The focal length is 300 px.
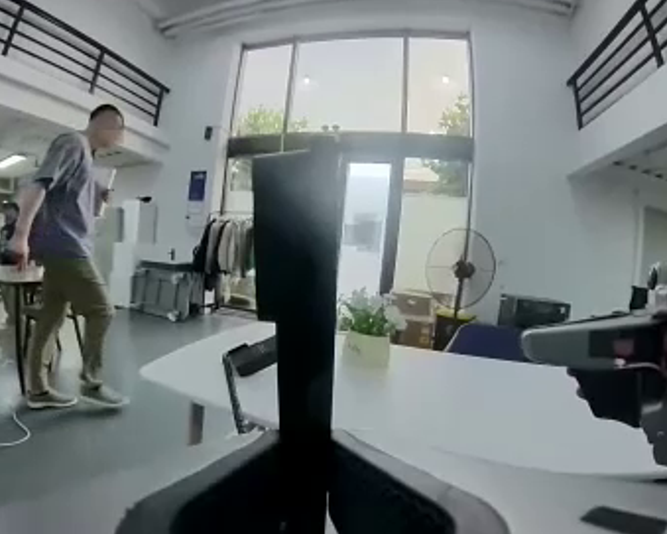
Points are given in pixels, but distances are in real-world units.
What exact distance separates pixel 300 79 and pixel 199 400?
475.2cm

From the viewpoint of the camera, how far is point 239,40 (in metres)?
4.07

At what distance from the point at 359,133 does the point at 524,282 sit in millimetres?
2809

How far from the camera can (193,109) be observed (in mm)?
4057

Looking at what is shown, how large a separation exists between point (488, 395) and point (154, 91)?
18.251 ft

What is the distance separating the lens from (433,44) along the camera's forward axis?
374.3cm

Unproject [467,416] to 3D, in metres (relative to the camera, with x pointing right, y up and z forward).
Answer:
(0.253, -0.273, 0.495)

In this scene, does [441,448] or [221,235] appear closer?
[441,448]

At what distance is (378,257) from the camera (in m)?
3.89

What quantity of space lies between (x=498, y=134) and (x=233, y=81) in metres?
3.83

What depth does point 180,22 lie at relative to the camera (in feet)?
12.33

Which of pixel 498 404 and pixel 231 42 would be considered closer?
pixel 498 404

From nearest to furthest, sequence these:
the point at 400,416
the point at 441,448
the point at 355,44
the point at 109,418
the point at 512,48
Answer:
the point at 441,448, the point at 400,416, the point at 109,418, the point at 512,48, the point at 355,44

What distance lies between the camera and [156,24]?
3689 mm

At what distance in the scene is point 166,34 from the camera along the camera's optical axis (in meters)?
3.94

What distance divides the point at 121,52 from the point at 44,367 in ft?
14.41

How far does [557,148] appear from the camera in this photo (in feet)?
10.46

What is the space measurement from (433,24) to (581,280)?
12.808 ft

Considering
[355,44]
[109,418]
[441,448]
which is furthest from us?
[355,44]

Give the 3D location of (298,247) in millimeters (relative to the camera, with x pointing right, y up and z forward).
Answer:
(-11, 6, 90)

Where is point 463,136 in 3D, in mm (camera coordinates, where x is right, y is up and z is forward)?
(1707, 1701, 3648)

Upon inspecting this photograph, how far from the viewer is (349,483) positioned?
0.08 metres

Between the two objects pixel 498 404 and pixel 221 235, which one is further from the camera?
pixel 221 235
